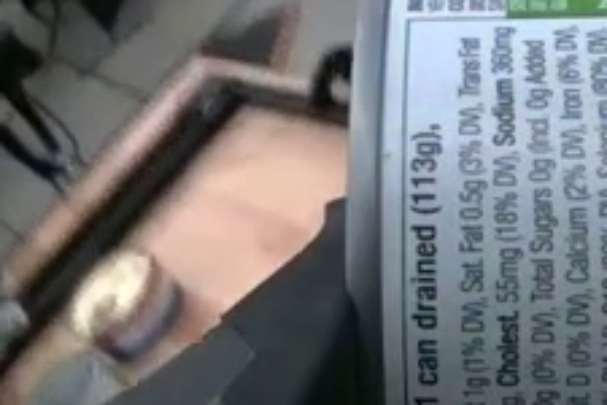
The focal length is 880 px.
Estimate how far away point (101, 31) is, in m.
4.12
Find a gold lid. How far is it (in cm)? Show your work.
Location: (114, 292)
Opposite edges: (76, 332), (150, 258)
Apparent size = sqrt((150 - 76)^2 + (332 - 258)^2) = 105 px
True size ≈ 8.1 cm
Depth = focal length * true size / apparent size = 880 * 8.1 / 105 = 67.9 cm
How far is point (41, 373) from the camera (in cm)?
73.8
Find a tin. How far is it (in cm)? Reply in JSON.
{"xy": [530, 190], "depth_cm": 8.3}
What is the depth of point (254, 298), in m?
0.08
